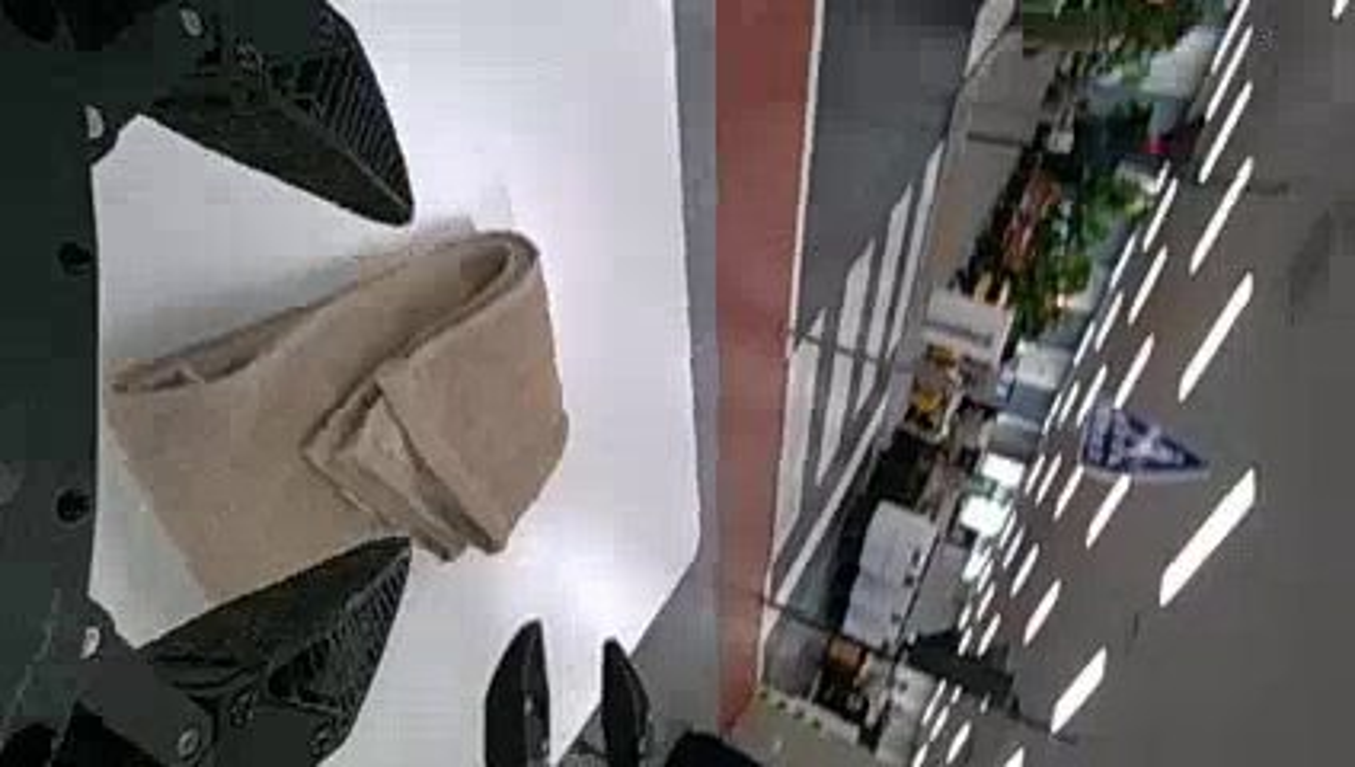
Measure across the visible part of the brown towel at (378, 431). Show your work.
Real size ≈ 23.0 cm
Edge pixels: (160, 518), (555, 362)
Size in the image = √((555 - 160)² + (518 - 362)²) = 425 px
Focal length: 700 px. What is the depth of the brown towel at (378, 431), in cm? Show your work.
Distance from the camera = focal length × real size / size in the image = 700 × 23.0 / 425 = 37.9 cm
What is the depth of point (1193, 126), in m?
5.603
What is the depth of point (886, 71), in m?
3.957
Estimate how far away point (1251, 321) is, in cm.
556.0
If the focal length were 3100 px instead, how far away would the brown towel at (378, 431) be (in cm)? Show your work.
Distance from the camera = focal length × real size / size in the image = 3100 × 23.0 / 425 = 167.8 cm
